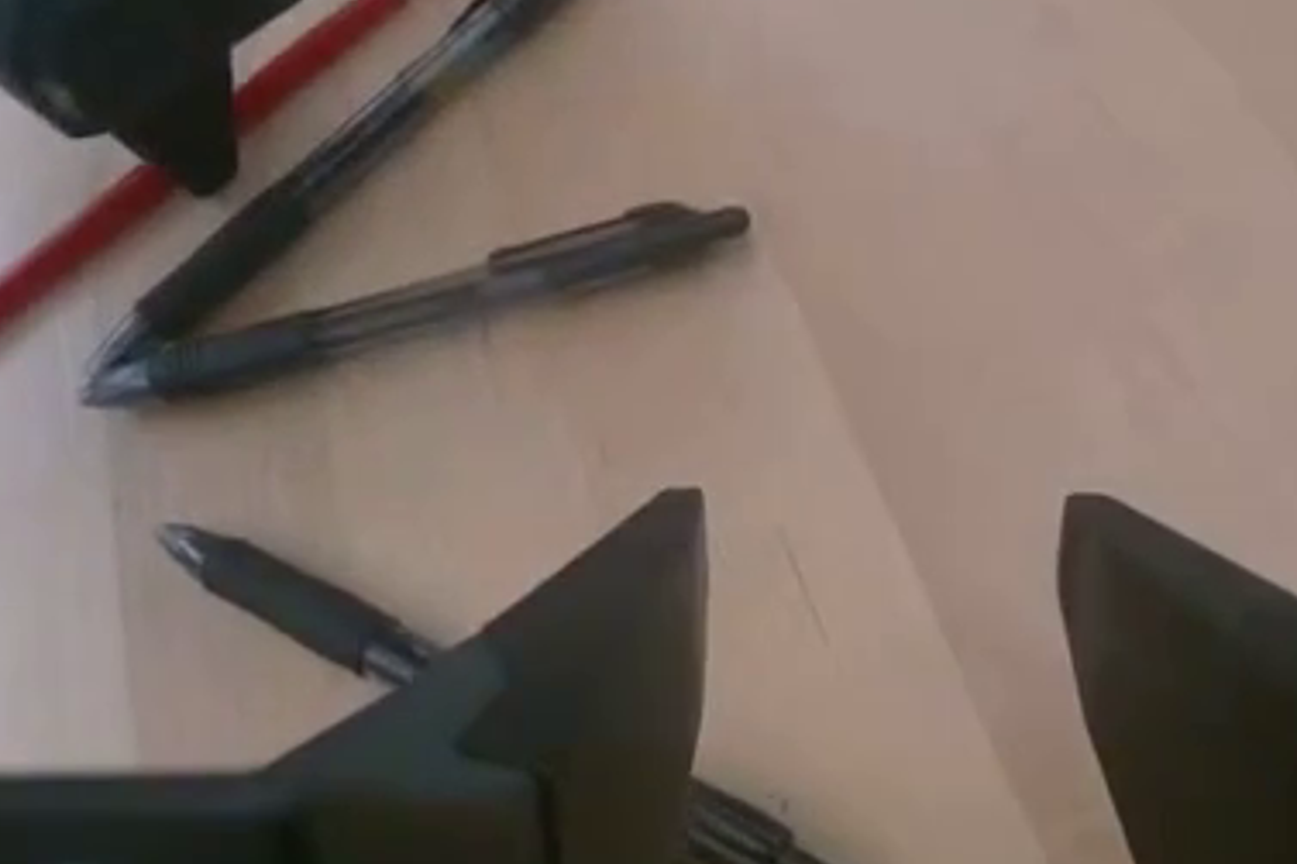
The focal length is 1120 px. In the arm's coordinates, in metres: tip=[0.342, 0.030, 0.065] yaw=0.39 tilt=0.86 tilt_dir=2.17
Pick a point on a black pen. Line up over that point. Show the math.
Black pen: at (641, 246)
Where the gripper would land: (976, 700)
Gap right in the picture ≈ -0.056 m
Gap up in the picture ≈ 0.085 m
Picture right, in the arm's axes = (cos(yaw), sin(yaw)) = (cos(0.39), sin(0.39)) = (0.925, 0.380)
Picture up, in the arm's axes = (-sin(yaw), cos(yaw)) = (-0.380, 0.925)
Move = gap right × picture right + gap up × picture up = -0.056 × (0.925, 0.380) + 0.085 × (-0.380, 0.925) = (-0.084, 0.057) m
Goal = tip + move = (0.342, 0.030) + (-0.084, 0.057) = (0.258, 0.087) m
Length of the move = √((-0.084)² + 0.057²) = 0.102 m
Lined up already (within 0.02 m)? 0.102 ≥ 0.02, so no
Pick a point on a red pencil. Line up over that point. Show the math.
Red pencil: at (129, 201)
Where the gripper would land: (976, 700)
Gap right in the picture ≈ -0.181 m
Gap up in the picture ≈ 0.115 m
Picture right, in the arm's axes = (cos(yaw), sin(yaw)) = (cos(0.39), sin(0.39)) = (0.925, 0.380)
Picture up, in the arm's axes = (-sin(yaw), cos(yaw)) = (-0.380, 0.925)
Move = gap right × picture right + gap up × picture up = -0.181 × (0.925, 0.380) + 0.115 × (-0.380, 0.925) = (-0.211, 0.038) m
Goal = tip + move = (0.342, 0.030) + (-0.211, 0.038) = (0.131, 0.068) m
Length of the move = √((-0.211)² + 0.038²) = 0.214 m
Lined up already (within 0.02 m)? 0.214 ≥ 0.02, so no
